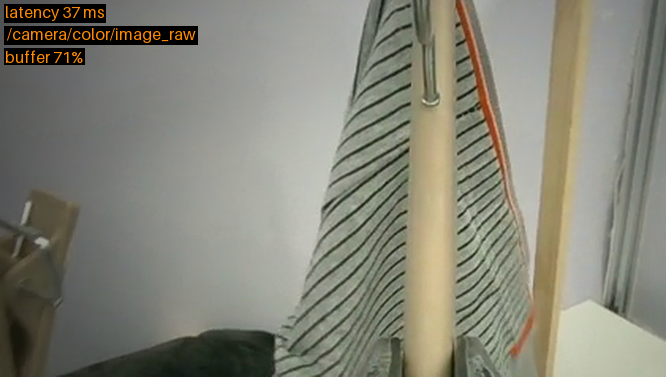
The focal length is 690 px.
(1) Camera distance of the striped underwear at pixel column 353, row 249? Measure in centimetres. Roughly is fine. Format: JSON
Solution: {"estimate_cm": 18}
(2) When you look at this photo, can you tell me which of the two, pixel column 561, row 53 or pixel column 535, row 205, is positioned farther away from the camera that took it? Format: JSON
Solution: {"estimate": "pixel column 535, row 205"}
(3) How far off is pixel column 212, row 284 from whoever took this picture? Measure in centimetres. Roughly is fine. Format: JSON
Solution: {"estimate_cm": 73}
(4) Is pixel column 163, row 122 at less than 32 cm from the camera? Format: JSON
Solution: {"estimate": false}
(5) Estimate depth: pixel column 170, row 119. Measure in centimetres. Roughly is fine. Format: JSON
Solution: {"estimate_cm": 67}
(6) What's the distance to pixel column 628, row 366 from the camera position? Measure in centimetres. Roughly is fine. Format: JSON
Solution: {"estimate_cm": 86}
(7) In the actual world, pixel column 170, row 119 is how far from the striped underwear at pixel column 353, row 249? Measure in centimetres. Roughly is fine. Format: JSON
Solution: {"estimate_cm": 51}
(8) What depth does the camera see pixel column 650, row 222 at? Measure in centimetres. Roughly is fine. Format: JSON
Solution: {"estimate_cm": 97}
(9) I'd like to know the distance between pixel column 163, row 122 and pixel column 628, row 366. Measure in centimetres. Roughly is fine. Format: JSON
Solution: {"estimate_cm": 65}
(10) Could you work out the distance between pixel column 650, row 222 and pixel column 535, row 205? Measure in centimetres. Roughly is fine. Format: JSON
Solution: {"estimate_cm": 21}
